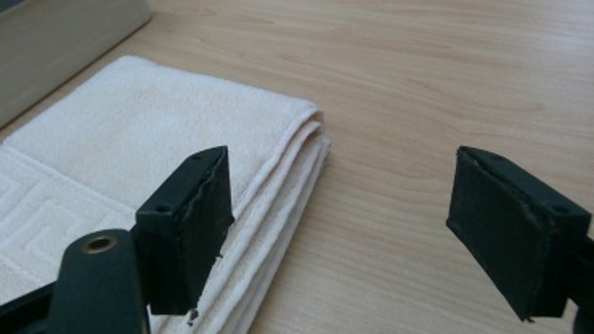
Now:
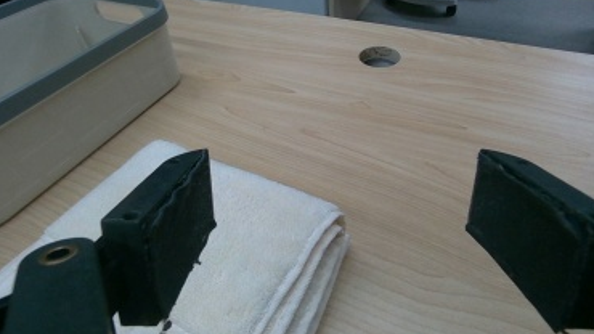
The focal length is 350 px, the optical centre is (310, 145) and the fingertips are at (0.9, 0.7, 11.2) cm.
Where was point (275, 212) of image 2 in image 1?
[250, 111]
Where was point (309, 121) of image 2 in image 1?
[287, 47]
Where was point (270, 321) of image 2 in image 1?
[246, 209]
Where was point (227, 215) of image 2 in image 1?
[199, 117]
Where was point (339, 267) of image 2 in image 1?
[319, 169]
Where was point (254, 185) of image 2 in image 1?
[227, 88]
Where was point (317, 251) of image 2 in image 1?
[294, 143]
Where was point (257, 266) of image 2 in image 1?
[231, 159]
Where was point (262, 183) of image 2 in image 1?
[236, 87]
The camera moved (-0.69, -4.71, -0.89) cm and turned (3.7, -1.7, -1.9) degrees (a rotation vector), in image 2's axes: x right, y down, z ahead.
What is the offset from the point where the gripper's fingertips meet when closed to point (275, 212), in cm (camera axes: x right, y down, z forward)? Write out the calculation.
Same point in image 1: (250, 111)
Lens distortion: small
Without the rotation = (250, 111) rotated by (-3.7, 1.7, 1.9) degrees = (262, 132)
Parallax in y = 132 - 212 = -80 px
Pixels from centre = 132 - 145 = -13 px
Depth = (focal length * move down - pixels from centre * move ahead) / parallax = (350 * (-4.71) - (-13) * (-0.89)) / (-80) = (-1648.5 - 11.57) / (-80) = -1660.07 / (-80) = 20.8 cm
Right of the camera = (x - centre x) * depth / focal length = (275 - 310) * 20.8 / 350 = -2.1 cm
Down from the camera = (y - centre y) * depth / focal length = (212 - 145) * 20.8 / 350 = 4.0 cm
From the fingertips = (right, down, depth) - fingertips = (-2.1, 4.0, 20.8) - (0.9, 0.7, 11.2) = (-3.0, 3.3, 9.6) cm
Between the fingers? no
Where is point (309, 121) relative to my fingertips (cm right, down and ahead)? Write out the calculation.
Same point in image 1: (287, 47)
Lens distortion: small
Without the rotation = (287, 47) rotated by (-3.7, 1.7, 1.9) degrees = (301, 71)
Parallax in y = 71 - 121 = -50 px
Pixels from centre = 71 - 145 = -74 px
Depth = (focal length * move down - pixels from centre * move ahead) / parallax = (350 * (-4.71) - (-74) * (-0.89)) / (-50) = (-1648.5 - 65.86) / (-50) = -1714.36 / (-50) = 34.3 cm
Right of the camera = (x - centre x) * depth / focal length = (309 - 310) * 34.3 / 350 = -0.1 cm
Down from the camera = (y - centre y) * depth / focal length = (121 - 145) * 34.3 / 350 = -2.4 cm
From the fingertips = (right, down, depth) - fingertips = (-0.1, -2.4, 34.3) - (0.9, 0.7, 11.2) = (-1.0, -3.1, 23.1) cm
Between the fingers? no
